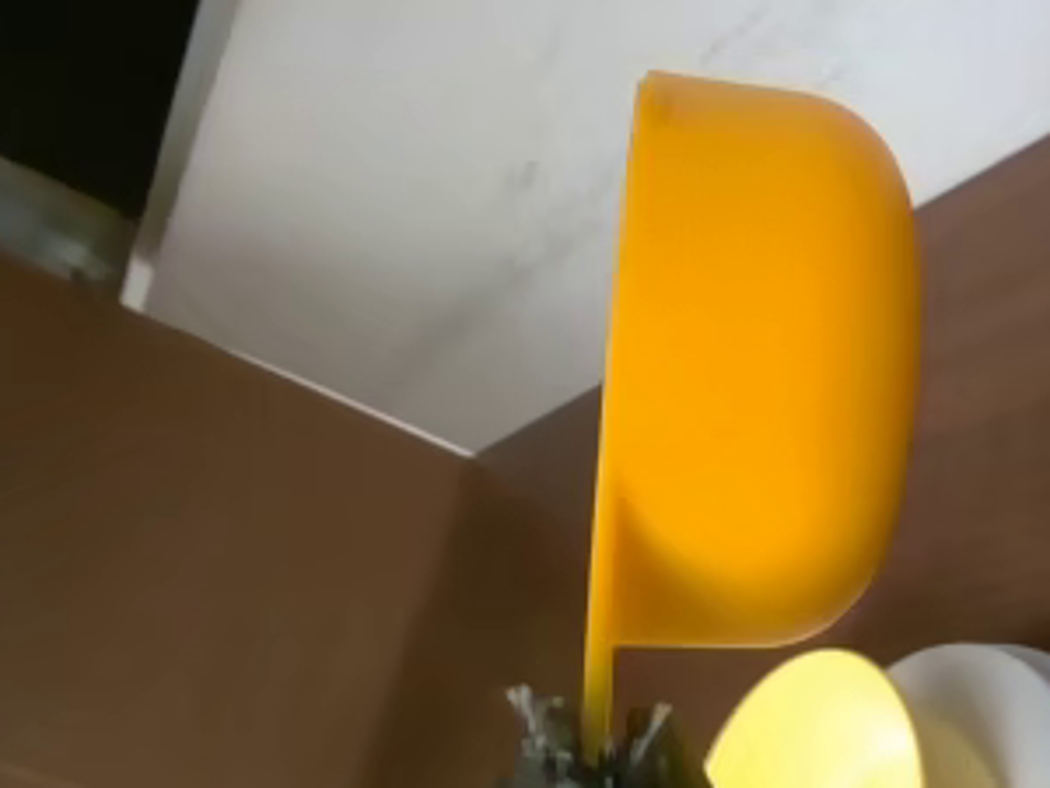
The estimated length of the scoop at (761, 362) is 0.05 m.
Between the scoop at (761, 362) and the pale yellow bowl, the object deeper in the scene is the pale yellow bowl.
Measured in 3D, the distance from the pale yellow bowl at (855, 786) to the scoop at (761, 362) is 0.33 m.
The span of the scoop at (761, 362) from edge to edge is 0.03 m.
